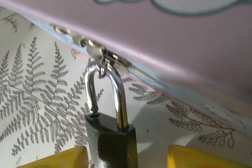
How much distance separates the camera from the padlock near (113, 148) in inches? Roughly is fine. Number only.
3

